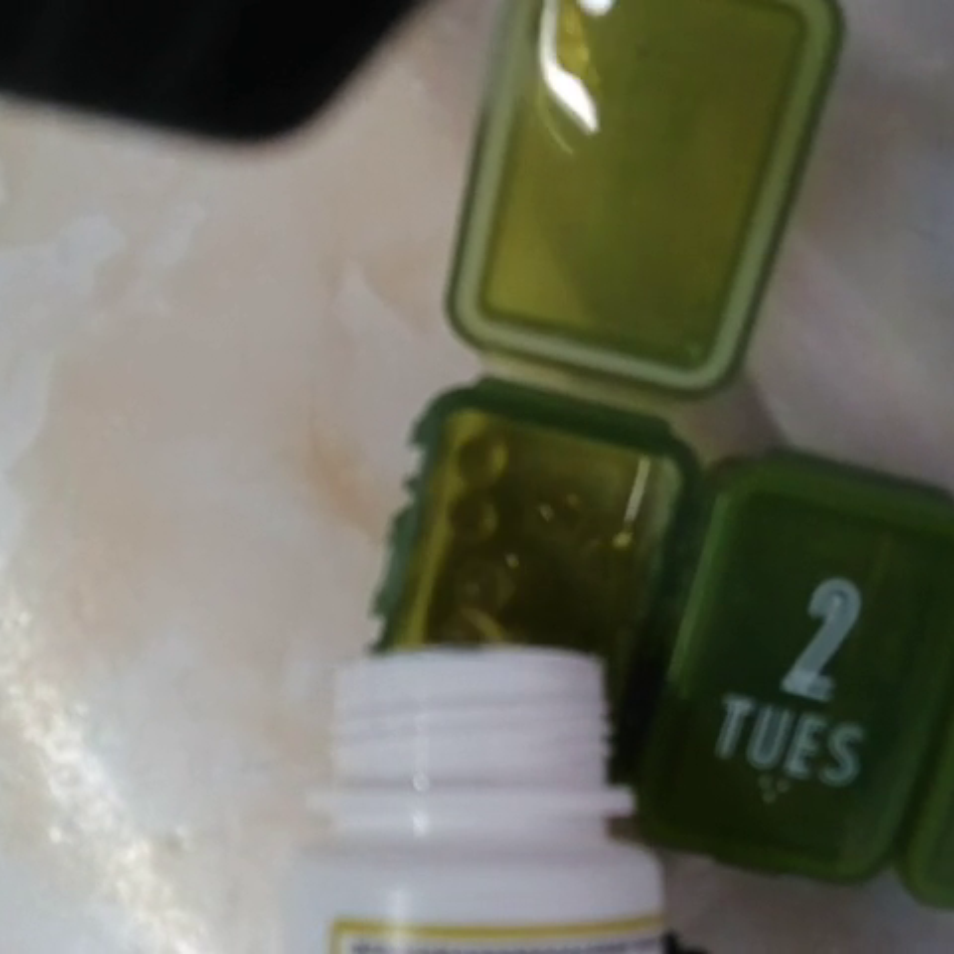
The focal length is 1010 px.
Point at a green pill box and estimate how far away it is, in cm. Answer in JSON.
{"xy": [839, 575], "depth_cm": 9.4}
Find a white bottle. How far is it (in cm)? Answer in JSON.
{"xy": [472, 799], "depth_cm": 7.5}
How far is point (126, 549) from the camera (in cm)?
12.4
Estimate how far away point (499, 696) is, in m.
0.079
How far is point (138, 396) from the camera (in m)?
0.125
